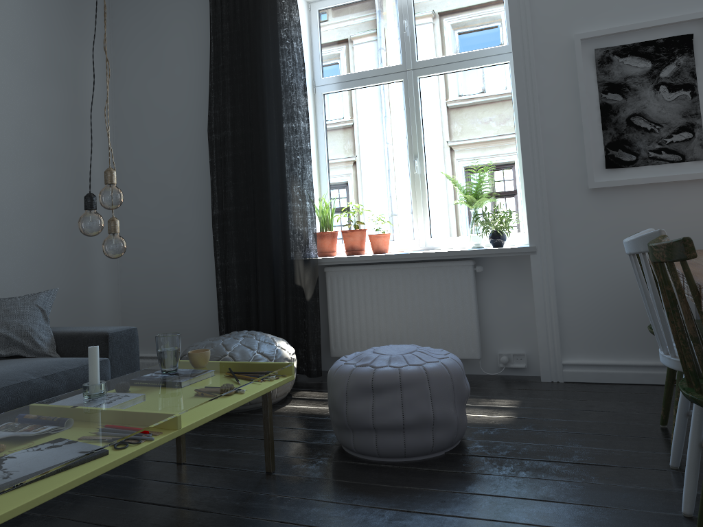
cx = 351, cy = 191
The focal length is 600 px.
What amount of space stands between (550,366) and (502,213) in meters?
1.07

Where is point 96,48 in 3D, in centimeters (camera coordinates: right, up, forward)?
(-199, 112, 473)

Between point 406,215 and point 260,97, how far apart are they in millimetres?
1325

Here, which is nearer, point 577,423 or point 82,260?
point 577,423

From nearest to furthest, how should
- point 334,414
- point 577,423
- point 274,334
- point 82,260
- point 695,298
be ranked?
point 695,298 → point 334,414 → point 577,423 → point 274,334 → point 82,260

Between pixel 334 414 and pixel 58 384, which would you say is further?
pixel 58 384

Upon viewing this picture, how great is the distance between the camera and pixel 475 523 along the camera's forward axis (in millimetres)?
1809

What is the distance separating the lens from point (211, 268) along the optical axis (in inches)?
173

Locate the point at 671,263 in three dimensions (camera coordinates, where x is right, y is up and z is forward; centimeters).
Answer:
(77, -17, 144)

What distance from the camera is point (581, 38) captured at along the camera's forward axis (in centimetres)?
344

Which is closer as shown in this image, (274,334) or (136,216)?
(274,334)

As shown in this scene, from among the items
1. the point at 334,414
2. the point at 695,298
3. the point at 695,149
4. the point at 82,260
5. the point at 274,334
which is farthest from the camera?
the point at 82,260

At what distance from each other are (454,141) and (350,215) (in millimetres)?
939

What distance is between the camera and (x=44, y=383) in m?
2.68

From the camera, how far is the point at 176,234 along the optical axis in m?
4.53

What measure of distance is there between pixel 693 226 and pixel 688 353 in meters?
2.00

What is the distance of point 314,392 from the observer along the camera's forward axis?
11.6 feet

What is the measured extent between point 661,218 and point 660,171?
10.0 inches

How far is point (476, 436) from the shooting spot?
2593 millimetres

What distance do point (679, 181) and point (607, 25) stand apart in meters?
0.95

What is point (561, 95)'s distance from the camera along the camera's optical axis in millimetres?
3503

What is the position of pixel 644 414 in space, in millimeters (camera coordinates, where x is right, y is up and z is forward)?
(1329, -1011, 2745)

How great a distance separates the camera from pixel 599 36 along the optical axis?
3.43 meters
